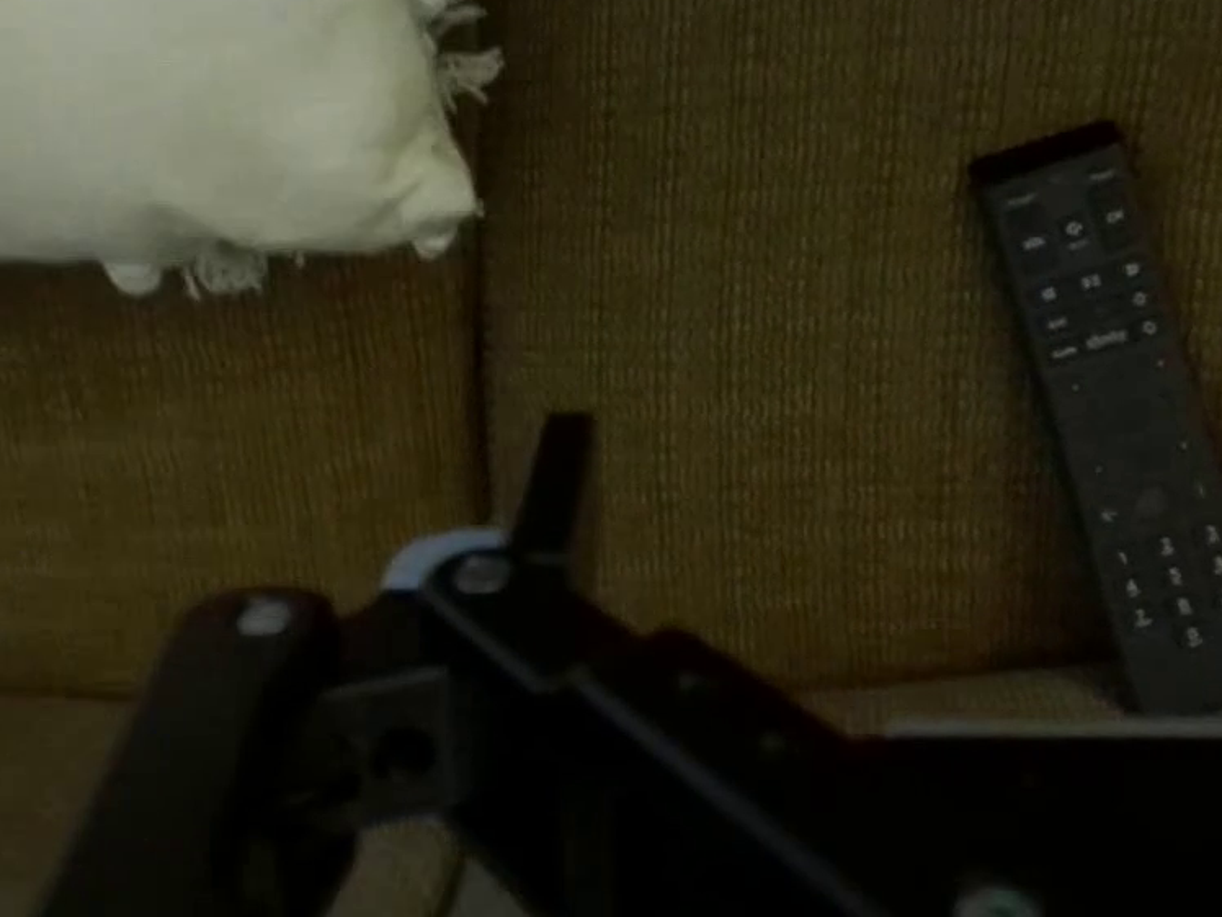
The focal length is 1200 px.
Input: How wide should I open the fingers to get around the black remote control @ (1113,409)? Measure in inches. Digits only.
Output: 1.8
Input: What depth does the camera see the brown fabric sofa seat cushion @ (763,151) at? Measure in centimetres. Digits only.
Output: 38.0
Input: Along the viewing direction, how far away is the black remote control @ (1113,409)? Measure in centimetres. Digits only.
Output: 35.9
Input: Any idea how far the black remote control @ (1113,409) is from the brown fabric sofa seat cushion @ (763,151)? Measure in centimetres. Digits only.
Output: 13.3
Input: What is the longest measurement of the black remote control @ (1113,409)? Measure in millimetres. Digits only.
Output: 179
